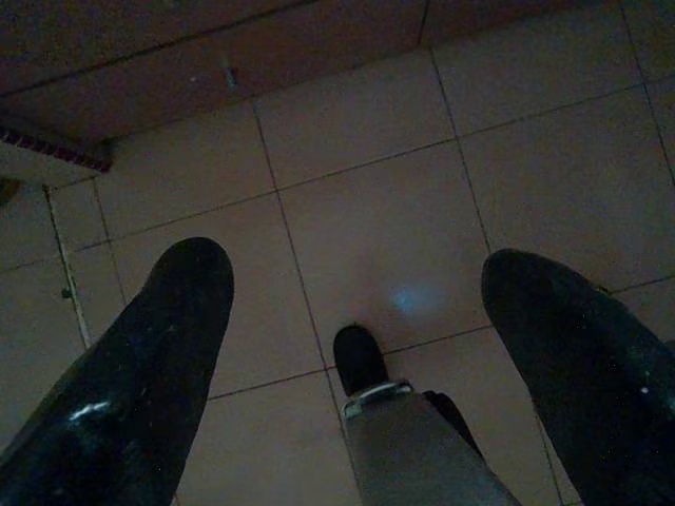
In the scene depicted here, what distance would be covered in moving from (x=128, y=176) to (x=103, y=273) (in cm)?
15.7

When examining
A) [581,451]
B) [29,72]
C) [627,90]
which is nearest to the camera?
[581,451]

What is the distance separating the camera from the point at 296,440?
26.09 inches

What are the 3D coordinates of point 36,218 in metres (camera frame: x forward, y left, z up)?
(0.675, 0.479, 0.054)

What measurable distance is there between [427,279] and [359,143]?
0.232 m

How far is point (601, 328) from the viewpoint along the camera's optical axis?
0.066 meters

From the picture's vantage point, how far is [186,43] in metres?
0.466

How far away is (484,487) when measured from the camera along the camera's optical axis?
0.579ft

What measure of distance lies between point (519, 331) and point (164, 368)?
6.8 centimetres

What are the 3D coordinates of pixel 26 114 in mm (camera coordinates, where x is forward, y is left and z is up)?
(503, 368, 163)

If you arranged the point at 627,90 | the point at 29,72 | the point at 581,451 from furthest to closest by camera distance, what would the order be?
the point at 627,90 → the point at 29,72 → the point at 581,451

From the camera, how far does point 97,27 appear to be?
39.9 centimetres

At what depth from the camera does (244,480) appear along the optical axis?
668 millimetres

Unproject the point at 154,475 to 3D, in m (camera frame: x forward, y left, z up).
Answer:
(0.063, 0.027, -0.033)

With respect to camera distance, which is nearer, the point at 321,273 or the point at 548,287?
the point at 548,287

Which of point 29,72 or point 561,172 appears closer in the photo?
point 29,72

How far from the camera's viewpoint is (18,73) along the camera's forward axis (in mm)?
432

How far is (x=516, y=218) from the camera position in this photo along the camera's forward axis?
2.137ft

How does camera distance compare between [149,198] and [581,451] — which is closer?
[581,451]

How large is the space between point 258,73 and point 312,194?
18.6cm

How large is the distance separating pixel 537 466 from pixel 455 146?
0.494 meters

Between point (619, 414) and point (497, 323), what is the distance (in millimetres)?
38

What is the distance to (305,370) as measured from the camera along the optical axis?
2.179 ft
